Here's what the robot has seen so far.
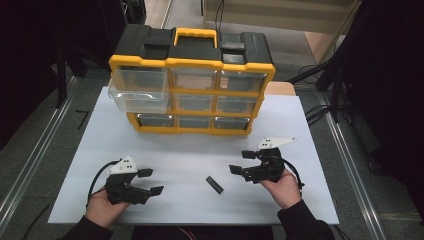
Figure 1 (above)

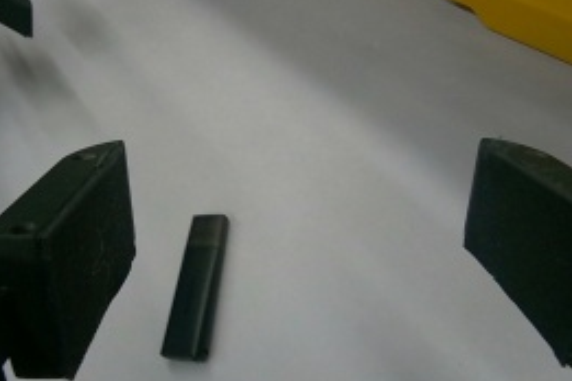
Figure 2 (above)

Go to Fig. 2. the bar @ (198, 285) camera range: 18.9 cm.
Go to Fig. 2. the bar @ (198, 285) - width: 1.6 cm.
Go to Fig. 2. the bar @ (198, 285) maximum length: 5.9 cm.
